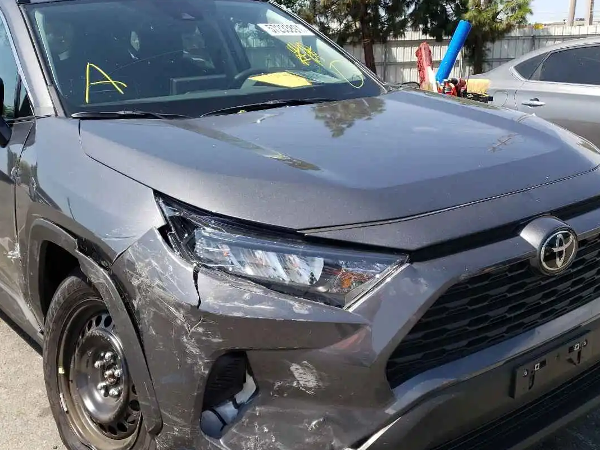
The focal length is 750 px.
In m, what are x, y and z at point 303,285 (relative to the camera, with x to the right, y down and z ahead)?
(0.01, 0.16, 1.97)

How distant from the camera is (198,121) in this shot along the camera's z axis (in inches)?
106

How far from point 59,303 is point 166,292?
2.52 ft

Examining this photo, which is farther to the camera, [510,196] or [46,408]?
[46,408]

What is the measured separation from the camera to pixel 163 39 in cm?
332

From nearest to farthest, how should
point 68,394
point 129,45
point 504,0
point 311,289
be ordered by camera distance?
point 311,289
point 68,394
point 129,45
point 504,0

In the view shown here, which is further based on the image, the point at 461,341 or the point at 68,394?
the point at 68,394

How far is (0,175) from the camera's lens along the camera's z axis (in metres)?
2.98

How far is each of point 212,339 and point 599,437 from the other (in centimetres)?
177

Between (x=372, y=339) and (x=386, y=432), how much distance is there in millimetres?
248

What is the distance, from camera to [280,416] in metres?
1.97

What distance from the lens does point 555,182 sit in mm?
2399

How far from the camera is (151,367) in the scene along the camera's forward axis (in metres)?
2.12

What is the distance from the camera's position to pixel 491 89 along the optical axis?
8.12m

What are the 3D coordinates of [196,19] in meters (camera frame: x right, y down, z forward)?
(-0.50, -0.99, 3.57)

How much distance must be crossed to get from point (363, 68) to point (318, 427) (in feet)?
7.50

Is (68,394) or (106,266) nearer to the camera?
(106,266)

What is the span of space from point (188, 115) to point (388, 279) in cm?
119

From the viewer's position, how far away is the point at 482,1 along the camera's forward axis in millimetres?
20846

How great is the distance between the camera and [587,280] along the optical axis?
245cm

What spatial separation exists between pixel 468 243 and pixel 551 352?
1.56 feet

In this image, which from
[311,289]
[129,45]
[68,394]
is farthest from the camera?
[129,45]

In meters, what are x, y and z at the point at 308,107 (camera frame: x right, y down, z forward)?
(0.03, -0.48, 3.03)
